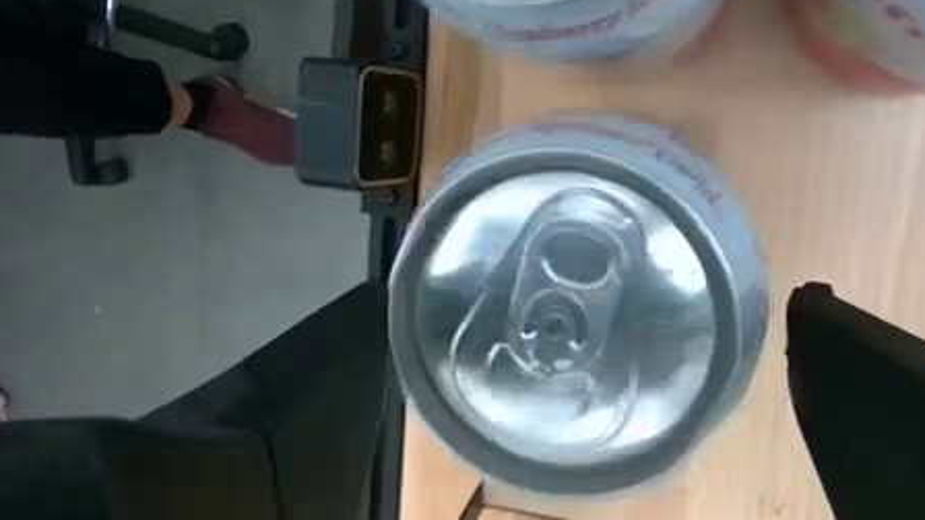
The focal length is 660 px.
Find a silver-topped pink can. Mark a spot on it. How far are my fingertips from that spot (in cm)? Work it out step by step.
Where the fingertips would meet: at (594, 314), depth: about 10.9 cm
Silver-topped pink can: at (577, 322), depth: about 9.5 cm
Ahead = object depth - fingertip depth = 9.5 - 10.9 = -1.4 cm
Right of the fingertips: about -0.4 cm
Down from the fingertips: about -0.1 cm
Total distance = sqrt(ahead^2 + right^2 + down^2) = sqrt((-1.4)^2 + (-0.4)^2 + (-0.1)^2) = 1.5 cm
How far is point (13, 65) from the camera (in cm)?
87.9
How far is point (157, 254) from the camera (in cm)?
130.8
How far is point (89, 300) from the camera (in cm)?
136.9
